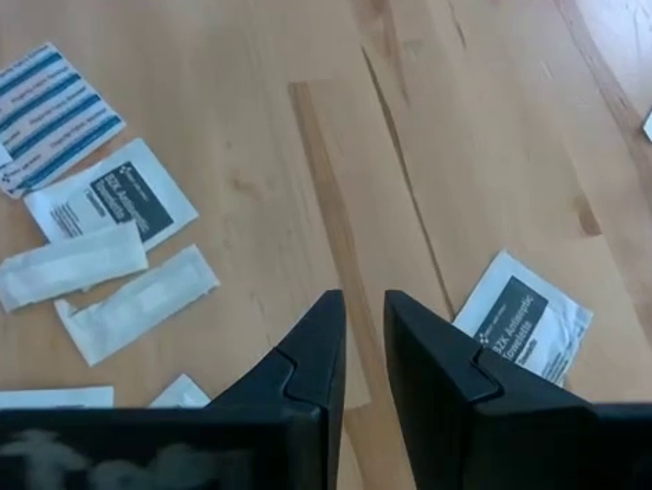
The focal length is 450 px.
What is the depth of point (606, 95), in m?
0.240
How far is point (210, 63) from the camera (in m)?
0.224
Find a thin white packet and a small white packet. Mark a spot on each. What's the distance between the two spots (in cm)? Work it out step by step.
Thin white packet: at (70, 265), depth ≈ 18.7 cm
Small white packet: at (125, 190), depth ≈ 20.0 cm
Difference in the image plane ≈ 3.7 cm
Depth difference = 20.0 - 18.7 = 1.3 cm
Straight-line distance = sqrt(difference in the image plane^2 + depth difference^2) = sqrt(3.7^2 + 1.3^2) = 3.9 cm
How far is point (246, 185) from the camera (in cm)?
20.8
